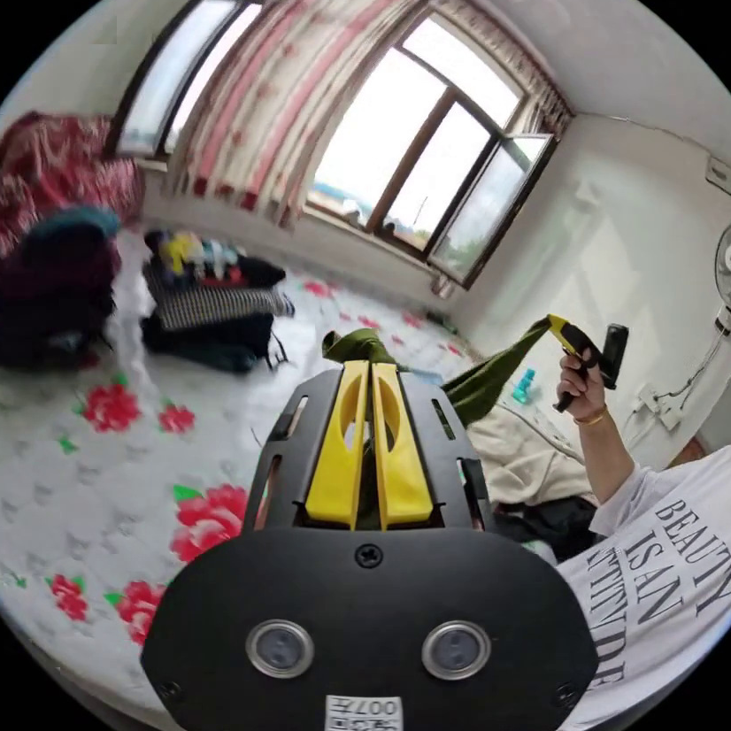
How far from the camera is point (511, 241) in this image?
2.058 m

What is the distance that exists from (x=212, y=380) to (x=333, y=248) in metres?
1.624

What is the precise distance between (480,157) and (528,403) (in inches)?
98.93

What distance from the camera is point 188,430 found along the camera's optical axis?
0.532m

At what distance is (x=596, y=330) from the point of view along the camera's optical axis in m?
1.390

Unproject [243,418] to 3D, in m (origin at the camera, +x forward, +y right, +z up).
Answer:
(0.652, -0.346, -0.149)

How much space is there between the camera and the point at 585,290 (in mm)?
1467

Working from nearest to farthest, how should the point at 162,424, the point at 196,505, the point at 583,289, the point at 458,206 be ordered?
the point at 196,505
the point at 162,424
the point at 583,289
the point at 458,206

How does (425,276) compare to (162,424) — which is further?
(425,276)

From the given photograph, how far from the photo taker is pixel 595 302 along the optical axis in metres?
1.398

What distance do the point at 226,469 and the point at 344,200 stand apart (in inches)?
90.90

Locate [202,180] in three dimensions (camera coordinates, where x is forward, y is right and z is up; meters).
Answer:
(1.291, -1.216, 1.343)

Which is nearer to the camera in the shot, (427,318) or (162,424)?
(162,424)

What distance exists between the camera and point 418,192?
210.4 centimetres

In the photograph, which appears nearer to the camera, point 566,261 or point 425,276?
point 566,261

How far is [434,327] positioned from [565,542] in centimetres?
208.8

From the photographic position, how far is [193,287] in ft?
2.046

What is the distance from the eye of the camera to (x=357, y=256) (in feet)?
6.700

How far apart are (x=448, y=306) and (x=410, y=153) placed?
64.85 inches

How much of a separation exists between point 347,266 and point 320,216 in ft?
1.618

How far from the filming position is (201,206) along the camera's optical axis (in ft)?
4.625

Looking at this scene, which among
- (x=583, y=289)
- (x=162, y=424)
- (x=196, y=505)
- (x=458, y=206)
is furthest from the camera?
(x=458, y=206)

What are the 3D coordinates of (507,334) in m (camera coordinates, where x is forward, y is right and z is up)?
(2.081, 1.322, 0.292)
